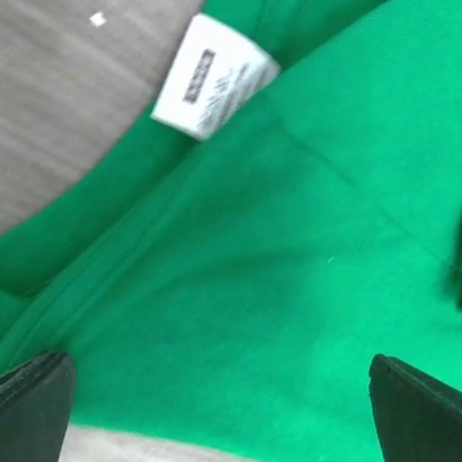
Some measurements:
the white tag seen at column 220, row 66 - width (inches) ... 1
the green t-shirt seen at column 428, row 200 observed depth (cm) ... 19
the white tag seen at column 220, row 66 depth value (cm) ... 15
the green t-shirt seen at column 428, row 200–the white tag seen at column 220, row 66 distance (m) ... 0.09
